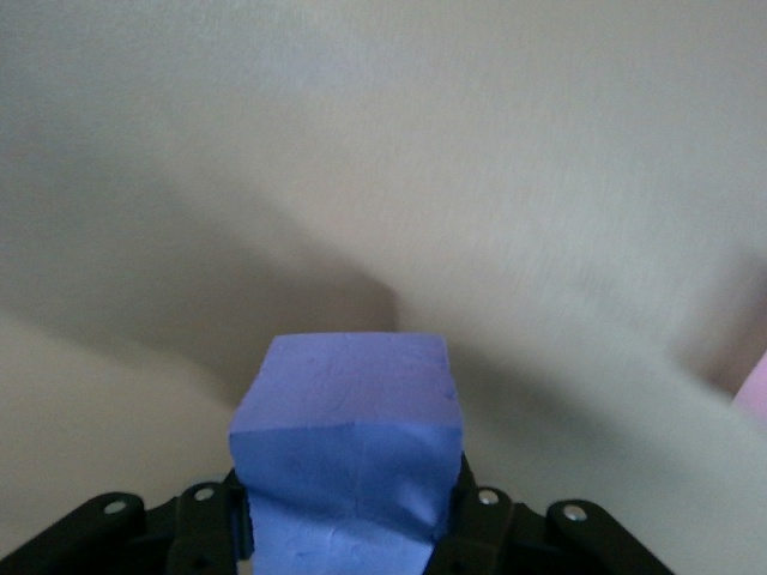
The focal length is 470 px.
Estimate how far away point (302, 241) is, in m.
0.186
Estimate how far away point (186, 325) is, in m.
0.196
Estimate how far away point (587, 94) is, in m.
0.172
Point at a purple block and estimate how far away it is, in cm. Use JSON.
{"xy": [348, 428], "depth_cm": 11.8}
